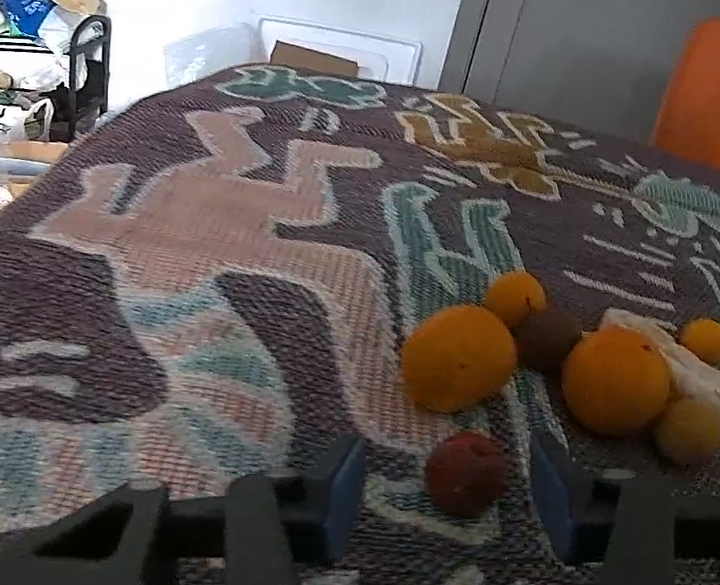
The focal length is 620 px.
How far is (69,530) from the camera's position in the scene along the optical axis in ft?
0.270

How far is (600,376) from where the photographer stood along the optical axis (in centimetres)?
20.0

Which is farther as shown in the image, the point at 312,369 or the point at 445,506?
the point at 312,369

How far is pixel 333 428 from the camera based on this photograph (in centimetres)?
19.6

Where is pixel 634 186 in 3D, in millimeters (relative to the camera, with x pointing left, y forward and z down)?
(-202, 420, -80)

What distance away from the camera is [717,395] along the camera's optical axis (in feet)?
0.702

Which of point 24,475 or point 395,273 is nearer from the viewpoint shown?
point 24,475

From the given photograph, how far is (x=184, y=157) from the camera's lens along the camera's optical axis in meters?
0.336

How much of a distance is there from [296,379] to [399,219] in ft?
0.420

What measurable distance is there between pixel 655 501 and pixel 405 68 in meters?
1.694

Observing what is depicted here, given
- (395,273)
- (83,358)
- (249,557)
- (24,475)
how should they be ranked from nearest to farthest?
(249,557), (24,475), (83,358), (395,273)

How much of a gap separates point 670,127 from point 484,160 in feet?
1.406

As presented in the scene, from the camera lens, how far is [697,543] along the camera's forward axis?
0.273ft

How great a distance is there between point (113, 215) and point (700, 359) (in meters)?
0.279

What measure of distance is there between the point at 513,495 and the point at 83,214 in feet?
0.728

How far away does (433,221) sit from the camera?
1.032 ft

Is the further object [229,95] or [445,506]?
[229,95]

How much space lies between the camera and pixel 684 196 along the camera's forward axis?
16.52 inches

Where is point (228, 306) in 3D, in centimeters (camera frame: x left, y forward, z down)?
(5.1, 23.3, 0.5)

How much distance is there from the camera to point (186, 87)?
17.14 inches

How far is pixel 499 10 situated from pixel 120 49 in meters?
1.124

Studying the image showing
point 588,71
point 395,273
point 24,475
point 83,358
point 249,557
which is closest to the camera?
point 249,557

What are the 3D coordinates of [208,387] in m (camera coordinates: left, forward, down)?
(0.050, 0.197, 0.031)
